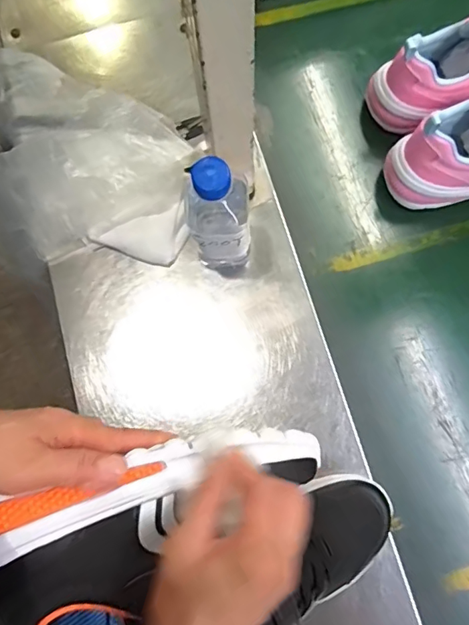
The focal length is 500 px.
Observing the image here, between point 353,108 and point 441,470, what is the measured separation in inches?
17.26

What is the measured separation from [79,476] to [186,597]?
8.9 cm

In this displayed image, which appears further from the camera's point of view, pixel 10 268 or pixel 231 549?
pixel 10 268

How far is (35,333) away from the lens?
1232mm

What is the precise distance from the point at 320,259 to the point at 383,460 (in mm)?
226

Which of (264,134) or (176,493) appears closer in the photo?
(176,493)

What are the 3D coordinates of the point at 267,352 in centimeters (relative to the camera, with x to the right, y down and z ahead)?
(3.6, 4.1, 52.9)

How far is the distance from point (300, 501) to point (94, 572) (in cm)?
12.6

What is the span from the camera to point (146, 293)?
21.43 inches

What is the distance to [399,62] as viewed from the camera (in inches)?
21.11

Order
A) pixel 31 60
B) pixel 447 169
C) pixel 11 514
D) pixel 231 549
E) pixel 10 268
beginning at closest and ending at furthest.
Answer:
pixel 231 549 < pixel 11 514 < pixel 447 169 < pixel 31 60 < pixel 10 268

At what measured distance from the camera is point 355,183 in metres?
0.590

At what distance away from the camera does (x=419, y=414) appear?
0.525m

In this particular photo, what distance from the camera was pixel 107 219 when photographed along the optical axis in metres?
0.534

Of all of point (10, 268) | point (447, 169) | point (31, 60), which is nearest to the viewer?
point (447, 169)

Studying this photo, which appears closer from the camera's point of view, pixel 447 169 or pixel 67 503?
pixel 67 503

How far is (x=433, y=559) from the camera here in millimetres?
498

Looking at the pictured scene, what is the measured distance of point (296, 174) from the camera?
0.591 m

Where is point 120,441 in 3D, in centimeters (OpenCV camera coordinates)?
(-7.3, 8.3, 32.7)

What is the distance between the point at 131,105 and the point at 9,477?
40.0cm

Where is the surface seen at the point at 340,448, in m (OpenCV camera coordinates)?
(0.107, 0.135, 0.496)

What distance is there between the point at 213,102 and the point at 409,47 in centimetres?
24.9

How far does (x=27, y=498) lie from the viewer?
0.295 meters
